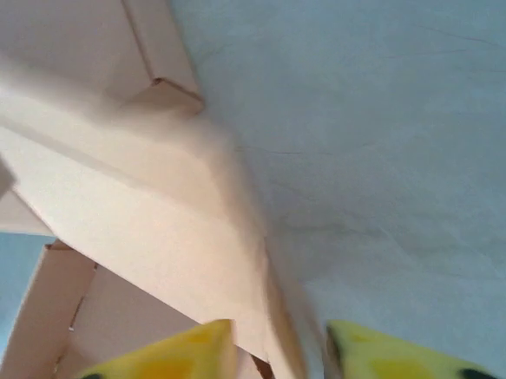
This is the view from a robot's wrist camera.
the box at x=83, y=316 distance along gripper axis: 0.107 m
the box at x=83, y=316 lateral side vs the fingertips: left
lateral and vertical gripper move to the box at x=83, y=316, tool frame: 0.132 m left and 0.096 m down
